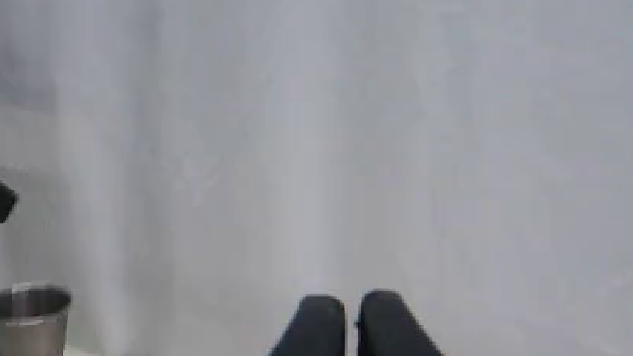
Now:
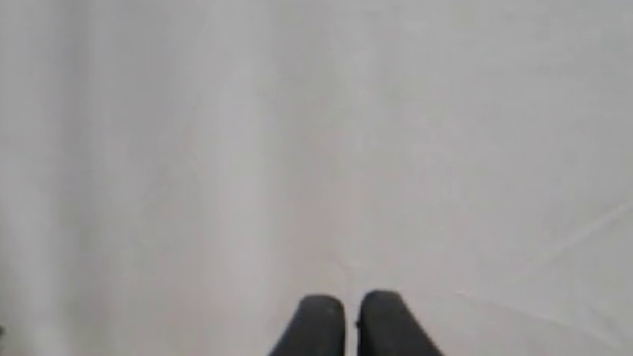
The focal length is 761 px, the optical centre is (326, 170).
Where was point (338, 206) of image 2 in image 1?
[403, 206]
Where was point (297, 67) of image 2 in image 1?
[373, 63]
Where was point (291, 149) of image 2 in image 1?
[360, 144]
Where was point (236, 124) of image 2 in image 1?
[306, 114]
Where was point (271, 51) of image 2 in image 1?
[348, 45]
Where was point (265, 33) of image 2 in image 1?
[343, 25]
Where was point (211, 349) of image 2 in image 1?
[267, 328]
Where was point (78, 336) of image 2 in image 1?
[140, 301]
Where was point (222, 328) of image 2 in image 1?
[278, 310]
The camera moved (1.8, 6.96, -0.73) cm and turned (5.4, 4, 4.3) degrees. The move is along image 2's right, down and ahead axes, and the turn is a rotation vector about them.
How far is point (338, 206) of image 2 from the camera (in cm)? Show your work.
Same point in image 1: (403, 206)
Lens distortion: small
With the camera's turn undone = (403, 206) rotated by (-5.4, -4, -4.3) degrees = (355, 274)
Parallax in y = 274 - 206 = 68 px
Pixels from centre = 274 - 170 = 104 px
Depth = (focal length * move down - pixels from centre * move ahead) / parallax = (761 * 6.96 - 104 * (-0.73)) / 68 = (5296.56 - (-75.92)) / 68 = 5372.48 / 68 = 79.0 cm
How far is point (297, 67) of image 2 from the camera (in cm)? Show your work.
Same point in image 1: (373, 63)
Lens distortion: small
With the camera's turn undone = (373, 63) rotated by (-5.4, -4, -4.3) degrees = (314, 134)
Parallax in y = 134 - 67 = 67 px
Pixels from centre = 134 - 170 = -36 px
Depth = (focal length * move down - pixels from centre * move ahead) / parallax = (761 * 6.96 - (-36) * (-0.73)) / 67 = (5296.56 - 26.28) / 67 = 5270.28 / 67 = 78.7 cm
